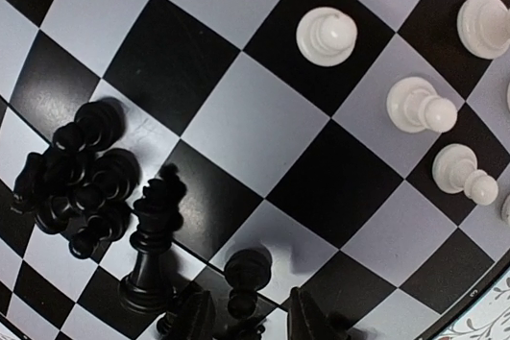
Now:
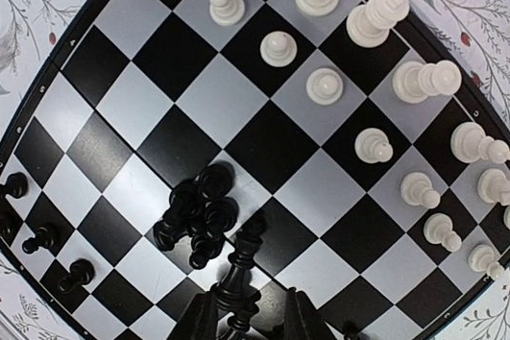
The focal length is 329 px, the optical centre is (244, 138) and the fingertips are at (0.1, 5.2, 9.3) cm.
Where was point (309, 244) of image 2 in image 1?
[252, 209]
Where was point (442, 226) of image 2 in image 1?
[461, 164]
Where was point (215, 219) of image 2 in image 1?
[94, 183]
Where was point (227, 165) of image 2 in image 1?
[111, 100]
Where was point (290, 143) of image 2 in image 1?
[194, 51]
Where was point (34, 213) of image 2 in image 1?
out of view
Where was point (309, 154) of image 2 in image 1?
[226, 63]
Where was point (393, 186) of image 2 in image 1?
[374, 105]
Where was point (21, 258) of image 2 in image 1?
out of view
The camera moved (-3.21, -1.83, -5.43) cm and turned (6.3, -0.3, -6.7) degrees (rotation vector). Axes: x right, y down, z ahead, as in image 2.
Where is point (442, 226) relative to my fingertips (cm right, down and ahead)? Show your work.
Same point in image 1: (461, 164)
Lens distortion: too large to triangulate
Depth ≈ 13.5 cm
Right of the camera ≈ 9.5 cm
Down from the camera ≈ 4.2 cm
From the fingertips = (right, down, depth) - fingertips = (9.5, 4.2, 13.5) - (0.1, 5.2, 9.3) = (9.4, -1.0, 4.2) cm
If I closed now, would that point be between the fingertips? no
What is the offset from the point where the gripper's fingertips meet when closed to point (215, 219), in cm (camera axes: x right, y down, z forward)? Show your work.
Same point in image 1: (94, 183)
Lens distortion: large, but it has little effect on this depth
Corrected for the turn = (94, 183) rotated by (-6.3, 0.3, 6.7) degrees = (87, 202)
Disparity in x = 87 - 215 = -128 px
Pixels from centre = 87 - 244 = -157 px
Depth = (focal length × move right - pixels from centre × move ahead) / disparity = (329 × (-3.21) - (-157) × (-5.43)) / (-128) = (-1056.09 - 852.51) / (-128) = -1908.6 / (-128) = 14.9 cm
Right of the camera ≈ -1.4 cm
Down from the camera ≈ 3.8 cm
From the fingertips = (right, down, depth) - fingertips = (-1.4, 3.8, 14.9) - (0.1, 5.2, 9.3) = (-1.5, -1.4, 5.6) cm
If I closed now, would that point be between the fingertips? no
